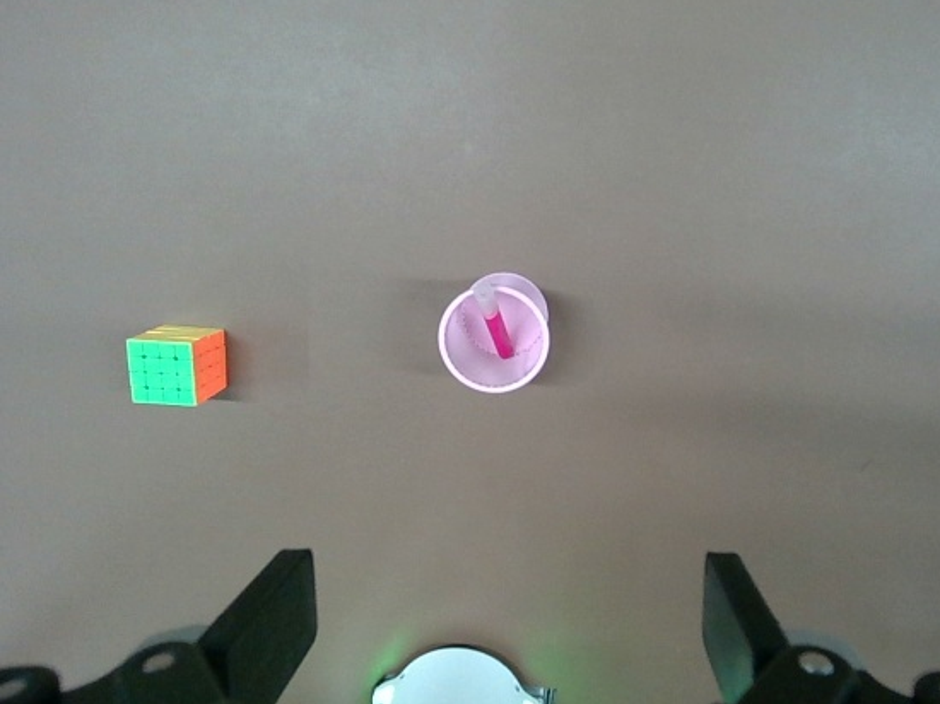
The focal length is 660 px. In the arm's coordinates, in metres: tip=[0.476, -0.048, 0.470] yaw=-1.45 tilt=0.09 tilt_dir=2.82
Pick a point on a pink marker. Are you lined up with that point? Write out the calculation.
Pink marker: at (484, 291)
Going straight down, the gripper lands at: (560, 323)
Offset right in the image ≈ -0.060 m
Offset up in the image ≈ 0.040 m
Image right, in the arm's axes = (cos(yaw), sin(yaw)) = (cos(-1.45), sin(-1.45)) = (0.121, -0.993)
Image up, in the arm's axes = (-sin(yaw), cos(yaw)) = (0.993, 0.121)
Move = offset right × image right + offset up × image up = -0.060 × (0.121, -0.993) + 0.040 × (0.993, 0.121) = (0.032, 0.064) m
New position = tip + move = (0.476, -0.048) + (0.032, 0.064) = (0.508, 0.016) m
Length of the move = √(0.032² + 0.064²) = 0.072 m
Lined up (within 0.02 m)? 0.072 ≥ 0.02, so no
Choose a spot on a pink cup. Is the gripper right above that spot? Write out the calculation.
Pink cup: at (465, 342)
Going straight down, the gripper lands at: (560, 323)
Offset right in the image ≈ -0.084 m
Offset up in the image ≈ -0.010 m
Image right, in the arm's axes = (cos(yaw), sin(yaw)) = (cos(-1.45), sin(-1.45)) = (0.121, -0.993)
Image up, in the arm's axes = (-sin(yaw), cos(yaw)) = (0.993, 0.121)
Move = offset right × image right + offset up × image up = -0.084 × (0.121, -0.993) + (-0.010) × (0.993, 0.121) = (-0.020, 0.082) m
New position = tip + move = (0.476, -0.048) + (-0.020, 0.082) = (0.456, 0.034) m
Length of the move = √((-0.020)² + 0.082²) = 0.084 m
Lined up (within 0.02 m)? 0.084 ≥ 0.02, so no
